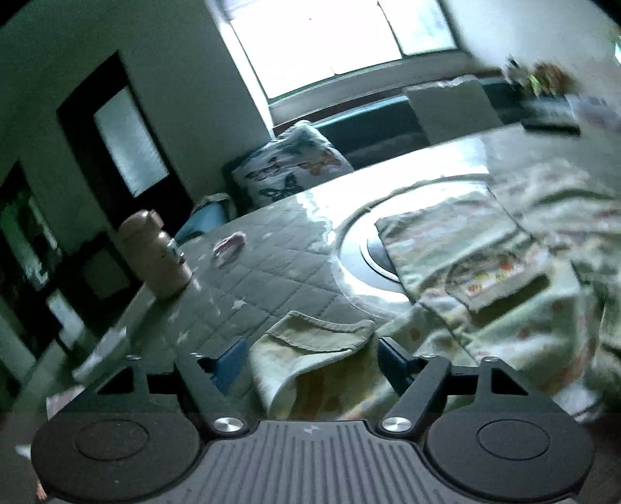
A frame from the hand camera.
Q1. Pixel (x=67, y=245) and the beige bottle: which is further from the camera?
A1. That's pixel (x=67, y=245).

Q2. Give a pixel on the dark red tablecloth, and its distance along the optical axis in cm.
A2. I can't see the dark red tablecloth here.

Q3. What is the distance between the camera and pixel (x=529, y=222)?
A3. It's 25 cm away.

Q4. From where this photo was taken, how far away is pixel (x=262, y=350)?
A4. I'd estimate 24 cm.

